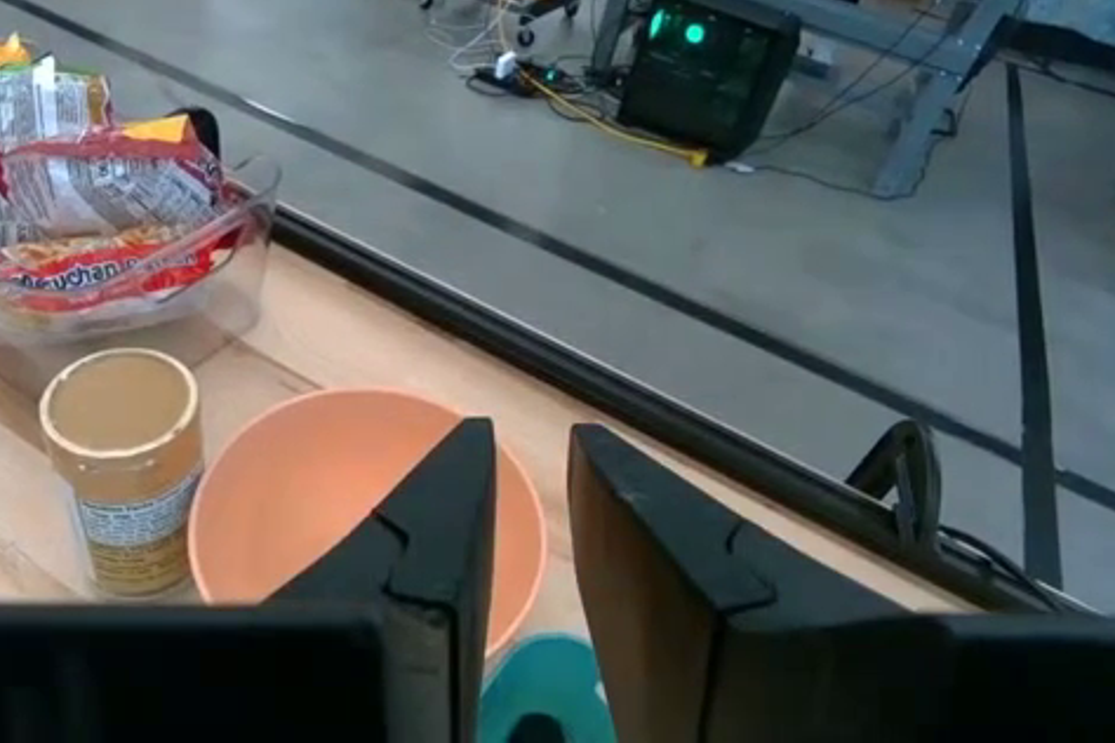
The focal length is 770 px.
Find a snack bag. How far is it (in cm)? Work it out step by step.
Position in the image: (111, 179)
Edges: (3, 195), (217, 166)
Apparent size = sqrt((217 - 3)^2 + (195 - 166)^2) = 216 px
Real size ≈ 11.1 cm
Depth = focal length * real size / apparent size = 770 * 11.1 / 216 = 39.6 cm
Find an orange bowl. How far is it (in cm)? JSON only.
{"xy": [318, 459], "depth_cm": 37.8}
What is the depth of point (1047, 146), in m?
3.498
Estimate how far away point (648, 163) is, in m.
2.705
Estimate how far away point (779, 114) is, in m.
3.098
